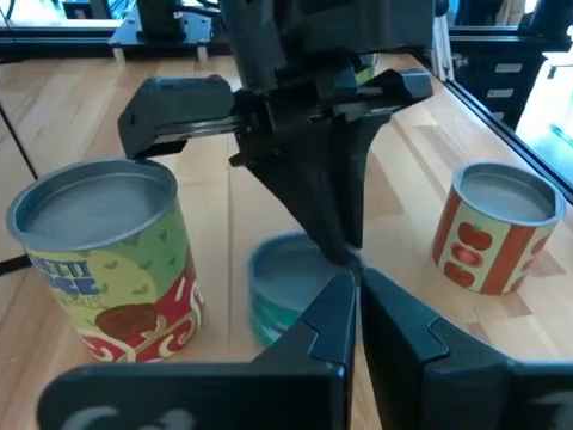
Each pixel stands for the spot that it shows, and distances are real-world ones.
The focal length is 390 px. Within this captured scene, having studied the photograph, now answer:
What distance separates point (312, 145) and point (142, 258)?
90mm

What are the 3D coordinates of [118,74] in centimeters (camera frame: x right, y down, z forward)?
(-20.3, -17.1, 49.1)

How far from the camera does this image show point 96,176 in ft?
0.60

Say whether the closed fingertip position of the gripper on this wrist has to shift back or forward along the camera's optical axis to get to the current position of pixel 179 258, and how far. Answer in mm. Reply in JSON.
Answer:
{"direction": "forward", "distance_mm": 70}

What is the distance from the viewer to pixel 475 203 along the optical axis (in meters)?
0.21

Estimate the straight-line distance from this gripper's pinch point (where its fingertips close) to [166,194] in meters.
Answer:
0.10

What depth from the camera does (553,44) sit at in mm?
578

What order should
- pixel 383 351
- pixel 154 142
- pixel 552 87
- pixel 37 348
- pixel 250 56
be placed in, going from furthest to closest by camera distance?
1. pixel 552 87
2. pixel 37 348
3. pixel 250 56
4. pixel 154 142
5. pixel 383 351

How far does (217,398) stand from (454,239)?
0.21 meters

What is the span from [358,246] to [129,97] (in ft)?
1.14

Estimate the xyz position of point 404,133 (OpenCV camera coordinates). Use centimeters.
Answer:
(11.9, -8.2, 38.2)

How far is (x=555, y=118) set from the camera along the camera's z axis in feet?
7.13

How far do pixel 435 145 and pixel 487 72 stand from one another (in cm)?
32.5

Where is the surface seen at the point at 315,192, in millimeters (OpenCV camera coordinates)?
(15, -11, 194)

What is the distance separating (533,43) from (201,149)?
0.55 metres

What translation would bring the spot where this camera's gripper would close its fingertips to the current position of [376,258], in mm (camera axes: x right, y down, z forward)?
(40, 9, 144)

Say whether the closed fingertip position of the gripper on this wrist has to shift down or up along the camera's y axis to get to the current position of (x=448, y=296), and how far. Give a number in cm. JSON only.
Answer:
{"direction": "down", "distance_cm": 3.0}

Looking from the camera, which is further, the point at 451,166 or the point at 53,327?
the point at 451,166

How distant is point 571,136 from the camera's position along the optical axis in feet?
6.59

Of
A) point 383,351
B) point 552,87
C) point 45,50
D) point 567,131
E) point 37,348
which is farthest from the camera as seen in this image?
point 552,87

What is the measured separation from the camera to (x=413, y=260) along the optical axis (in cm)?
25.0

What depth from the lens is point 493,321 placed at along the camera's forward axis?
212 mm

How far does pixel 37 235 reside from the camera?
0.15 meters

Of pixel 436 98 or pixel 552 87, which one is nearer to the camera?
pixel 436 98

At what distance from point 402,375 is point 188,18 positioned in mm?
617

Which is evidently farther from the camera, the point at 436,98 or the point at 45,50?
the point at 45,50

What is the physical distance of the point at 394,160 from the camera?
1.131 feet
